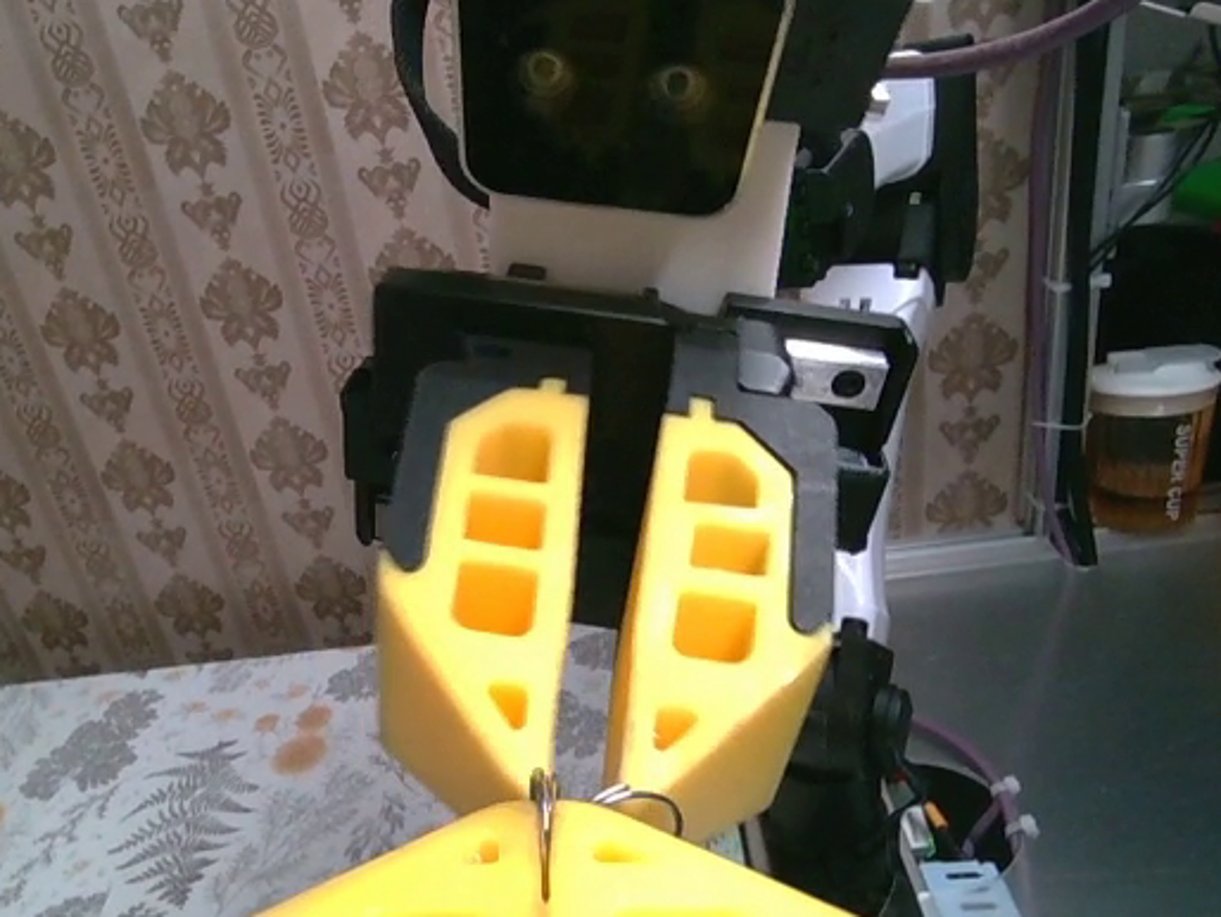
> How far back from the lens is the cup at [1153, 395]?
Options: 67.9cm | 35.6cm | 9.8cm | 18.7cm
67.9cm
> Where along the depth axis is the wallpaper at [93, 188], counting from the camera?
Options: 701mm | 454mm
701mm
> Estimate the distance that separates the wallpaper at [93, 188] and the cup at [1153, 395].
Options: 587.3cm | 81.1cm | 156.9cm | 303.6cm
81.1cm
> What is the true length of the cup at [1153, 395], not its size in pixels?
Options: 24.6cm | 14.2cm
14.2cm
